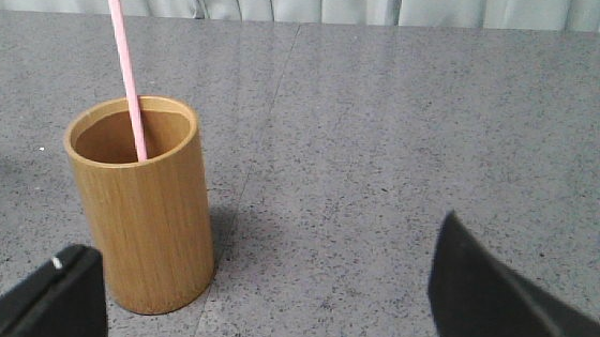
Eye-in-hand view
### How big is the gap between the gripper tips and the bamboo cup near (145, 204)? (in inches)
8.2

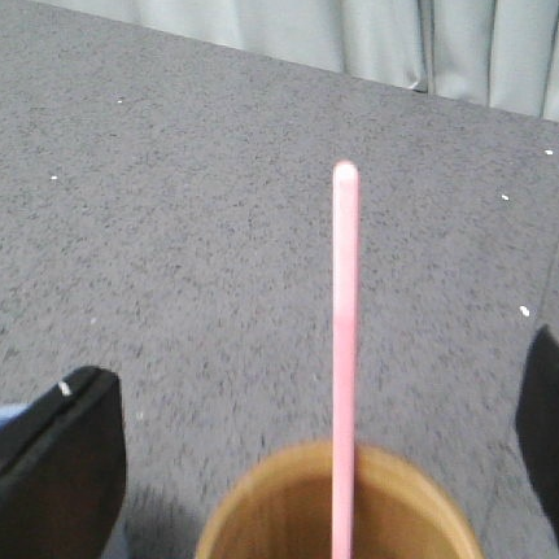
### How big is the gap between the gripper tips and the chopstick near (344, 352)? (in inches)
3.1

